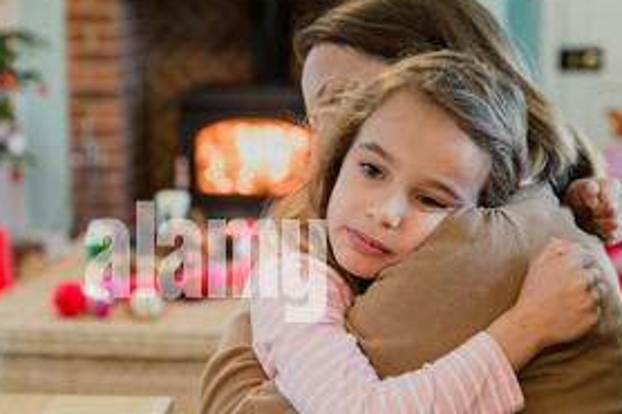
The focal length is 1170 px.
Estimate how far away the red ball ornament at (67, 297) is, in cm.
202.9
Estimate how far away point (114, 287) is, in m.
2.121
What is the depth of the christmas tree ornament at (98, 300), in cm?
203.7
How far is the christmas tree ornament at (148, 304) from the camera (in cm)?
199.3
